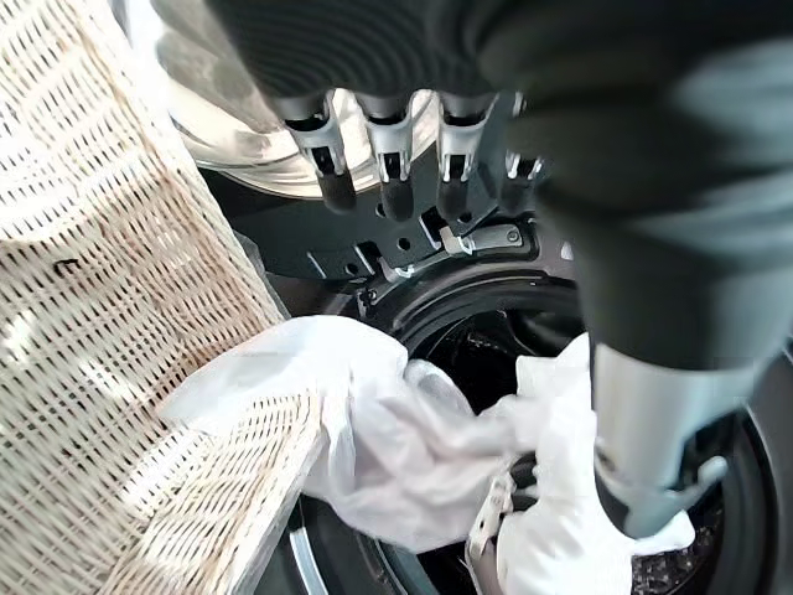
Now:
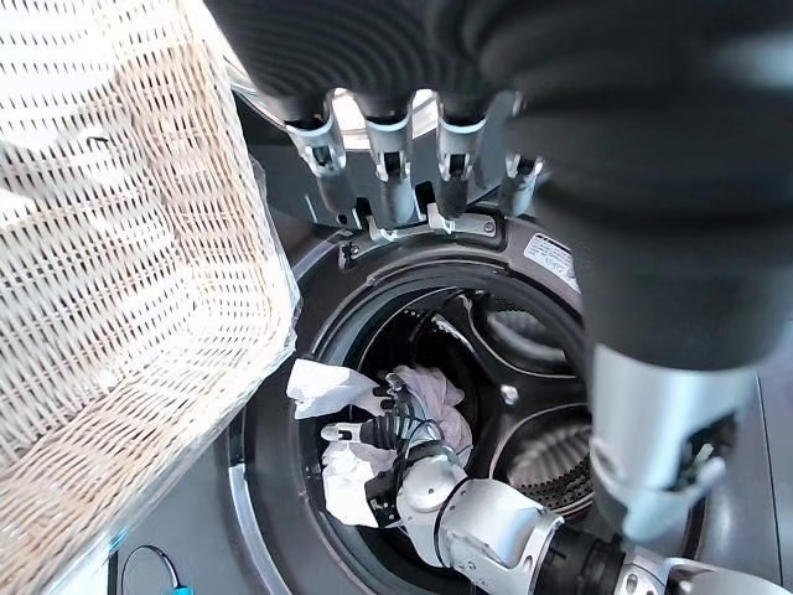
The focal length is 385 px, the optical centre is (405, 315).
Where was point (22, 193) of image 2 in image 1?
out of view
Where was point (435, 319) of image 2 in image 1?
[471, 337]
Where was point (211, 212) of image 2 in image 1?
[209, 304]
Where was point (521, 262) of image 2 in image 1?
[559, 265]
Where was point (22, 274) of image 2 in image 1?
[13, 436]
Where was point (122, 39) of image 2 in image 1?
[68, 147]
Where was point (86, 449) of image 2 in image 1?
out of view
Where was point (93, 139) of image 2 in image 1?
[61, 263]
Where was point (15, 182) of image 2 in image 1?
out of view
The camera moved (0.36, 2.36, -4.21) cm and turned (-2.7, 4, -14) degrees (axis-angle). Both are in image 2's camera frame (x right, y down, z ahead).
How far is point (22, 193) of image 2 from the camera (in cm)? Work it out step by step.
In image 1: out of view, so can't triangulate
Estimated depth ≈ 20.9 cm
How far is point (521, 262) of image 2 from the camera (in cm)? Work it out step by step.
In image 1: (559, 265)
Lens distortion: small
Without the rotation = (559, 265) rotated by (2.7, -4, 14) degrees = (539, 283)
Parallax in y = 283 - 262 = 21 px
Pixels from centre = 283 - 315 = -32 px
Depth = (focal length * move down - pixels from centre * move ahead) / parallax = (385 * 2.36 - (-32) * (-4.21)) / 21 = (908.6 - 134.72) / 21 = 773.88 / 21 = 36.9 cm
